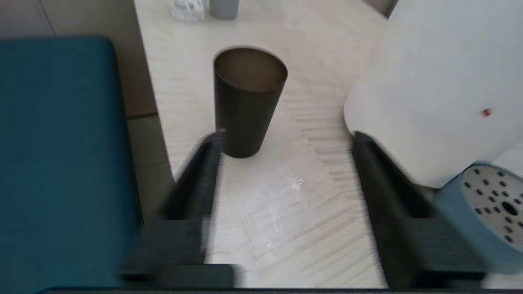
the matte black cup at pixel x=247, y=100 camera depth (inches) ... 10
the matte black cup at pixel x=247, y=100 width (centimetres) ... 7
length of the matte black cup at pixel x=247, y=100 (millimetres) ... 127
